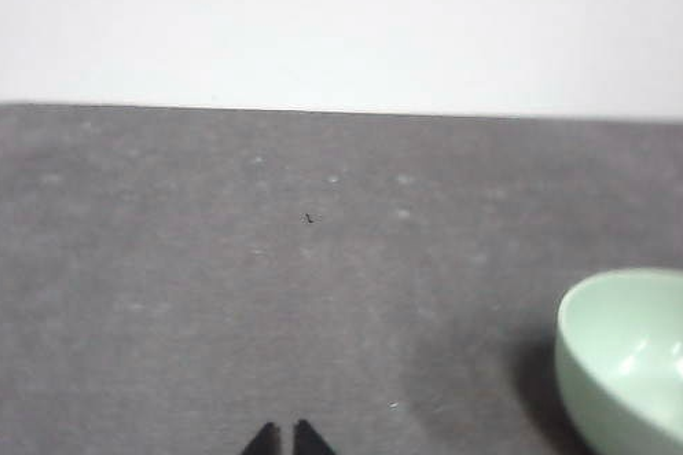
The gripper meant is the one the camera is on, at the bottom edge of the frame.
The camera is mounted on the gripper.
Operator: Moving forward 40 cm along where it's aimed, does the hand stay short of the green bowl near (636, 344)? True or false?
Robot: false
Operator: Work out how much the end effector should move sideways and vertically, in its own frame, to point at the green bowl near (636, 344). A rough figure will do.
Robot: right: 0.18 m and down: 0.07 m
